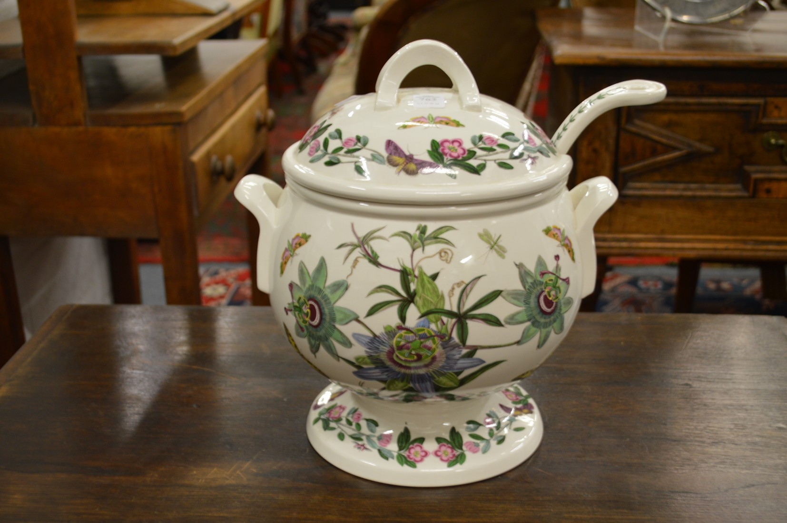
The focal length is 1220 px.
(1) Estimate the distance from the camera to the tureen side handle seen at (586, 218). Round it. Tell me briefly.
Solution: Somewhere near 100cm.
(2) If I'm looking through this camera, how far away is the surface at (758, 213)? Round it. Tell me briefly.
Solution: Roughly 174cm from the viewpoint.
(3) The tureen lid seen at (427, 141) is how far from the surface at (28, 420)? Round it. Tell me briefly.
Solution: 45cm or so.
(4) Camera distance of the ceramic soup tureen? Round it. Tell me briefly.
Solution: Depth: 91cm.
(5) If I'm looking through this camera, how far away is the tureen lid? Round it. Tell me briefly.
Solution: Looks like 94cm.
(6) Distance of the footed pedestal base from the lens? Round it. Tell me briefly.
Solution: Depth: 104cm.
